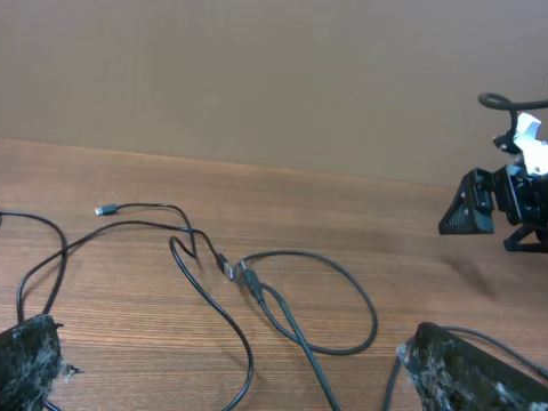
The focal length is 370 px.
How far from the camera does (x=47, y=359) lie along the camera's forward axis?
0.278 ft

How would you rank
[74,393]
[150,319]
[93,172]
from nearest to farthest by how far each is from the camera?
[74,393]
[150,319]
[93,172]

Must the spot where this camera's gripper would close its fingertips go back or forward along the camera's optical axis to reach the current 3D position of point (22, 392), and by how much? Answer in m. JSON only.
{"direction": "back", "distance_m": 0.018}

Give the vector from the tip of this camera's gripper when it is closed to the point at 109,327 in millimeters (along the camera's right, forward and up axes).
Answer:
(-125, 195, -65)

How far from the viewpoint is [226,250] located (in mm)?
414

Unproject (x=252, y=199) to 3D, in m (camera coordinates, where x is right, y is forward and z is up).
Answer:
(-0.031, 0.530, 0.009)

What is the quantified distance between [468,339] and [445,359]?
338mm

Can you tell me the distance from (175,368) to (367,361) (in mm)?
161

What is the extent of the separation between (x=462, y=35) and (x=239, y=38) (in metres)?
0.344

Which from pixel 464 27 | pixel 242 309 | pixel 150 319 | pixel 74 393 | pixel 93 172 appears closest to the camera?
pixel 74 393

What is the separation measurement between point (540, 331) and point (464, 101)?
39.1 centimetres

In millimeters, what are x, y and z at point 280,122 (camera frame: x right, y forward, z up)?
(9, 611, 135)

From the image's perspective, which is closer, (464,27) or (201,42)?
(201,42)

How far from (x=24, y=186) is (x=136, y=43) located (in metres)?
0.251

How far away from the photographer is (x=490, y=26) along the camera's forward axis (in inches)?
23.30

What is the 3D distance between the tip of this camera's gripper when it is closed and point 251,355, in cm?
22.1

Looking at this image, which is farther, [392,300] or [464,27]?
[464,27]

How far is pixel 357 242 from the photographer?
488 mm

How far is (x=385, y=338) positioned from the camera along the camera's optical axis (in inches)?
13.77

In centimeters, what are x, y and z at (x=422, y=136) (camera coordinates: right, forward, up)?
(25.7, 66.9, 12.0)

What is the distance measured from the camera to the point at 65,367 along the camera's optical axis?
0.253 m

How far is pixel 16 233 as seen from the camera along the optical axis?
361 millimetres

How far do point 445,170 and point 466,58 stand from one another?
197mm

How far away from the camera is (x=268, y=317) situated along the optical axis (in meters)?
0.338

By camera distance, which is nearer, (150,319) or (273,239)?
(150,319)

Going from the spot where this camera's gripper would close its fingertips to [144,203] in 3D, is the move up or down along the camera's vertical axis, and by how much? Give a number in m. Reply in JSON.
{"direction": "up", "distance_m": 0.036}

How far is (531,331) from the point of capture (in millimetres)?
404
